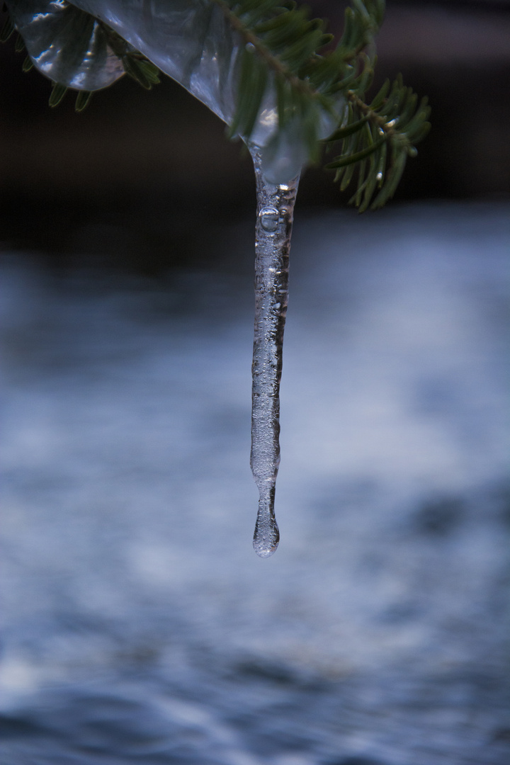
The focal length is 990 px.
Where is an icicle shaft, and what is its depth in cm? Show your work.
Location: (268, 344)
Edge pixels: (259, 154), (262, 555)
Size in the image = √((262 - 259)² + (555 - 154)²) = 401 px
Physical size ≈ 10.2 cm
Depth = focal length · physical size / size in the image = 990 · 10.2 / 401 = 25.2 cm
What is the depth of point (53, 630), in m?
0.317
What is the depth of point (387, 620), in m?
0.324
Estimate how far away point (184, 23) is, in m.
0.197
